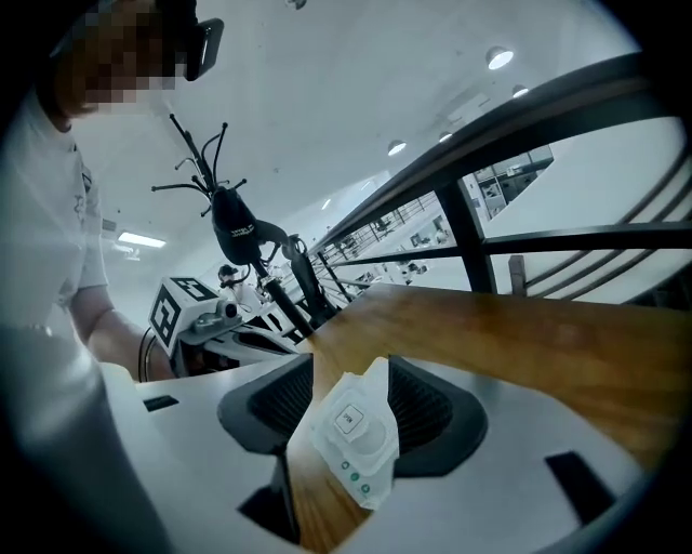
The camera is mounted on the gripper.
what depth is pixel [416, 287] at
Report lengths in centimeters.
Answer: Somewhere near 43.8 centimeters.
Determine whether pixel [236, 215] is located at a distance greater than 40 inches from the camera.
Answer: No
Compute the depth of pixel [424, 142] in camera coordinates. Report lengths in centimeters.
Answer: It's 440.6 centimeters away.
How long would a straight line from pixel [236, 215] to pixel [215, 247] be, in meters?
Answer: It's about 4.219 meters.
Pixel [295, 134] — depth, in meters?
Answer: The depth is 2.761 meters.
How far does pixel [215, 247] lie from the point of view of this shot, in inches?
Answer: 134.3 inches, roughly.
